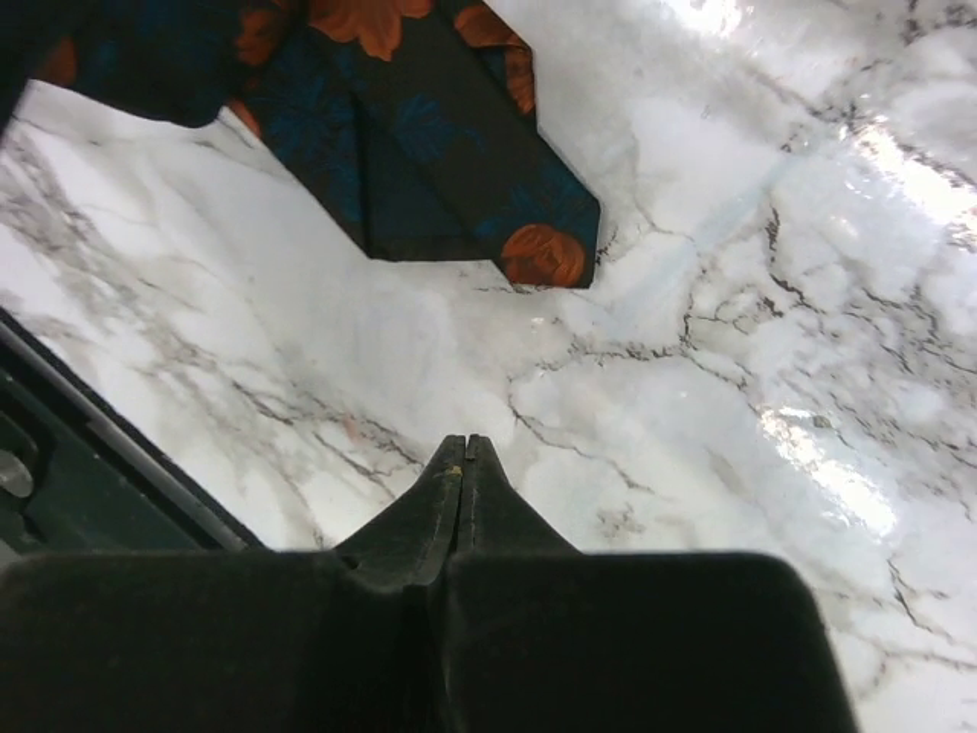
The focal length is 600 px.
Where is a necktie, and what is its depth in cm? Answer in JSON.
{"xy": [394, 106], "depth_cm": 16.7}
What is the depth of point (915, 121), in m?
0.137
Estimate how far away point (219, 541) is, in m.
0.296
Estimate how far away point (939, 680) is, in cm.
18.9
